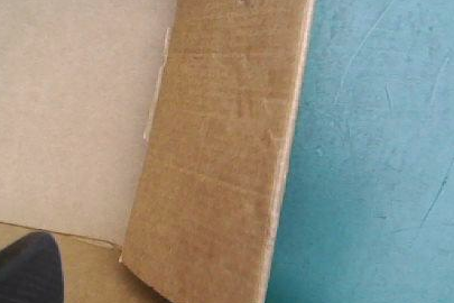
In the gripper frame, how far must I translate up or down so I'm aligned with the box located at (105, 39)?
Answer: 1.0 cm up.
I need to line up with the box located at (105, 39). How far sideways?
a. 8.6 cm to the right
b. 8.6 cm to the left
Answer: b
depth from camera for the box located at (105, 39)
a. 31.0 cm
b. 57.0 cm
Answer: a
